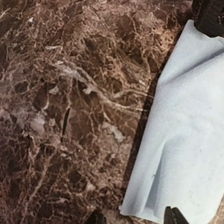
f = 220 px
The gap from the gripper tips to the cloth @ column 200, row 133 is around 6.7cm.
